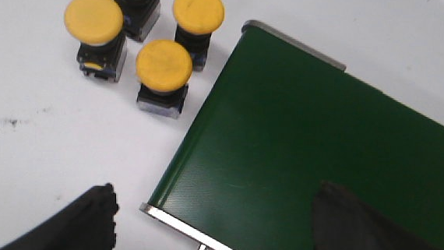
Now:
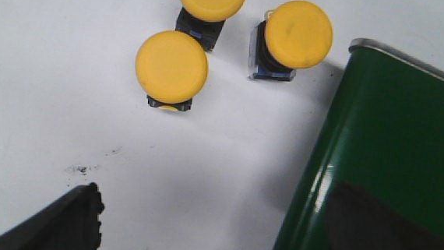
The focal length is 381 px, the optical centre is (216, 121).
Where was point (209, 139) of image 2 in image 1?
[132, 109]
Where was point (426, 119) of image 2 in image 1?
[295, 80]
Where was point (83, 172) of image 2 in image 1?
[14, 124]
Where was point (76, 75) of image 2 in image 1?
[24, 46]
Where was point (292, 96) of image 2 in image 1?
[206, 83]
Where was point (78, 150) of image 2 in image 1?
[13, 106]
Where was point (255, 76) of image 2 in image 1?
hidden
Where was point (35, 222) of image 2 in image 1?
on the gripper
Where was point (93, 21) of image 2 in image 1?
[47, 9]
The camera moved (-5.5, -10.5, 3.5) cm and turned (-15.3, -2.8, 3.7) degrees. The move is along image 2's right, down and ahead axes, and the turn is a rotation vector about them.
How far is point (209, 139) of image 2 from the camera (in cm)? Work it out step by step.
Match in image 1: (132, 109)
Lens distortion: small
With the camera's turn undone = (132, 109) rotated by (15.3, 2.8, -3.7) degrees = (144, 10)
Parallax in y = 10 - 139 = -129 px
Pixels from centre = 10 - 121 = -111 px
Depth = (focal length * move down - pixels from centre * move ahead) / parallax = (381 * (-10.5) - (-111) * 3.5) / (-129) = (-4000.5 - (-388.5)) / (-129) = -3612 / (-129) = 28.0 cm
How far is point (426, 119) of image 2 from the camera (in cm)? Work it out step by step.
Match in image 1: (295, 80)
Lens distortion: small
With the camera's turn undone = (295, 80) rotated by (15.3, 2.8, -3.7) degrees = (315, -36)
Parallax in y = -36 - 119 = -155 px
Pixels from centre = -36 - 121 = -157 px
Depth = (focal length * move down - pixels from centre * move ahead) / parallax = (381 * (-10.5) - (-157) * 3.5) / (-155) = (-4000.5 - (-549.5)) / (-155) = -3451 / (-155) = 22.3 cm
